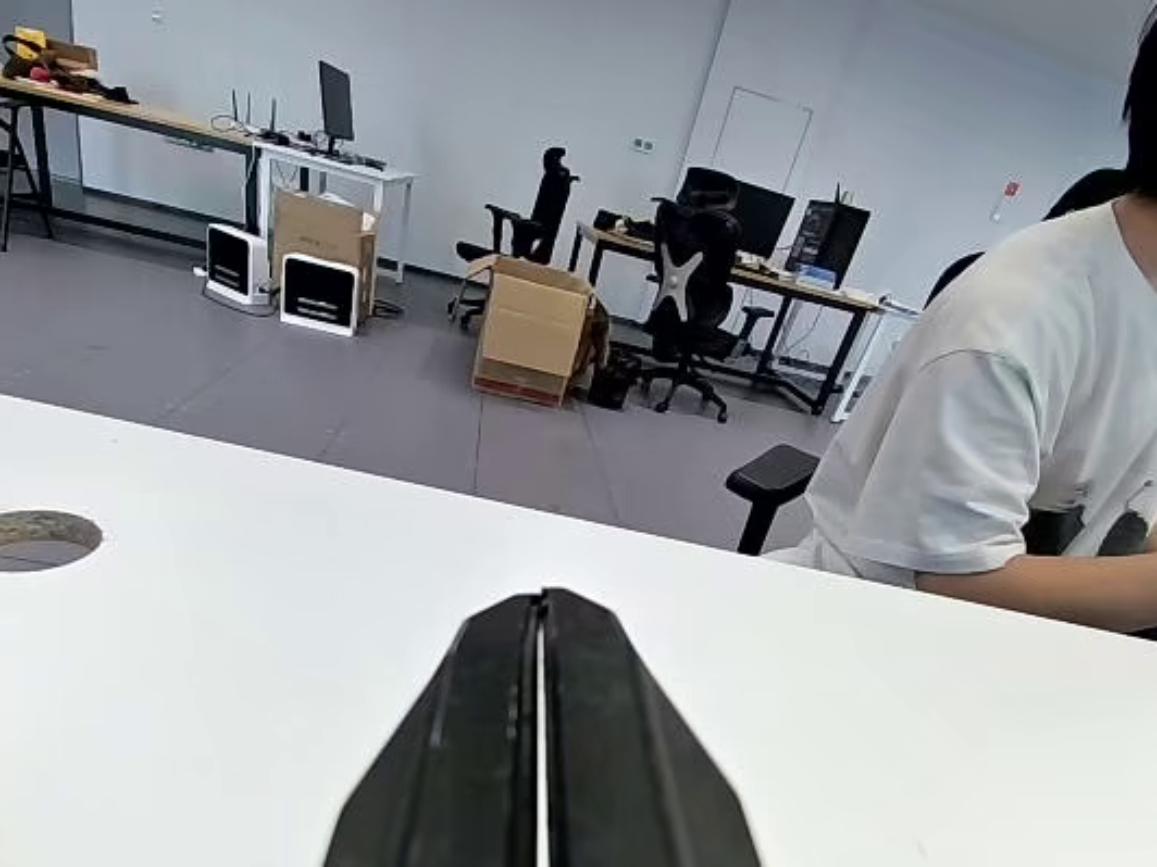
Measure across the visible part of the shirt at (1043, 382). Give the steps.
Physical span ≈ 35.4 cm
Endpoints: (948, 573), (1119, 231)
Span in the image = √((1119 − 948)² + (573 − 231)²) = 382 px
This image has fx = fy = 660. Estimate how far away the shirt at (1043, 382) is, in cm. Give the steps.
Distance from the camera = focal length × physical span / span in the image = 660 × 35.4 / 382 = 61.2 cm
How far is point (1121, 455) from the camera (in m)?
0.672
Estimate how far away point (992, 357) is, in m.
0.584
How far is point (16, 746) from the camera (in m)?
0.209
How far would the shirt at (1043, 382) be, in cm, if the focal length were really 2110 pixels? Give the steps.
Distance from the camera = focal length × physical span / span in the image = 2110 × 35.4 / 382 = 195.5 cm
